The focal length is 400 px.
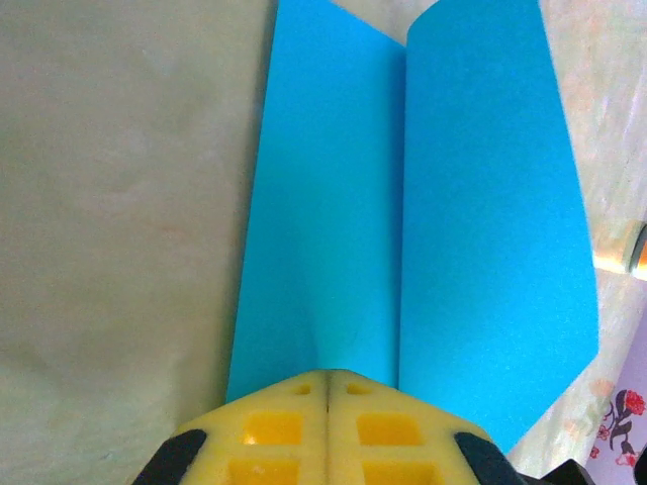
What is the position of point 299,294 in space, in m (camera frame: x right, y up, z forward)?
(-0.005, -0.011, 0.083)

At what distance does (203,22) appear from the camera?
0.201 ft

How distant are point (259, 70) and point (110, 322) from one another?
0.049m

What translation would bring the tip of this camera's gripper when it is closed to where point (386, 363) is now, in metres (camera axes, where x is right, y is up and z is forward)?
(0.016, -0.002, 0.010)

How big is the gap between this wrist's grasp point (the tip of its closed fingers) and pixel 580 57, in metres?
0.164

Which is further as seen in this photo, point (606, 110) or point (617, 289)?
point (617, 289)

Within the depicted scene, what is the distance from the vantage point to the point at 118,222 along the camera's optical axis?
0.061 metres

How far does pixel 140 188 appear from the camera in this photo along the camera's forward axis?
0.061 meters

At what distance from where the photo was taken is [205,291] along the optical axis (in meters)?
0.074

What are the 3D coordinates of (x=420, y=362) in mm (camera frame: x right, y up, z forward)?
(25, -32, 105)

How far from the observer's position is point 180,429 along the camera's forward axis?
0.215 feet

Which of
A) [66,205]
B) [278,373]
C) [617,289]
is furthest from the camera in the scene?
[617,289]

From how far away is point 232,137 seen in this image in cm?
7.0

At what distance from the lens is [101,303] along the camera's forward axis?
6.2 centimetres

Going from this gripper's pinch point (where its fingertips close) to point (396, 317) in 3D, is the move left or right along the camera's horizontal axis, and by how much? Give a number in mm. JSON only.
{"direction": "right", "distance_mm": 18}

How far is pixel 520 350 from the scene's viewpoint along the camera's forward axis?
93 millimetres

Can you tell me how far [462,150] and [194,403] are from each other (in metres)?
0.075

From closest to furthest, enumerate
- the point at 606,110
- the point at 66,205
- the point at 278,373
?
the point at 66,205, the point at 278,373, the point at 606,110

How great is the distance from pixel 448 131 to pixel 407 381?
6.7 centimetres

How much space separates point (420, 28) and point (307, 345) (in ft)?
0.231

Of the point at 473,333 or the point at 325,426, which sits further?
the point at 473,333

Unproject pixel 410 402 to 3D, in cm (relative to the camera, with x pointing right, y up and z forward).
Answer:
(1.6, -3.0, 7.4)

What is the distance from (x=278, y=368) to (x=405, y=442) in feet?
0.096

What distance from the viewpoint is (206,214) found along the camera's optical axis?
70 millimetres

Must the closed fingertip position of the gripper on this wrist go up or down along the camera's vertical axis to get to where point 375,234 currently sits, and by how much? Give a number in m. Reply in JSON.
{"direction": "up", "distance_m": 0.031}

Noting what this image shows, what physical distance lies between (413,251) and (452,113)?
0.032 m
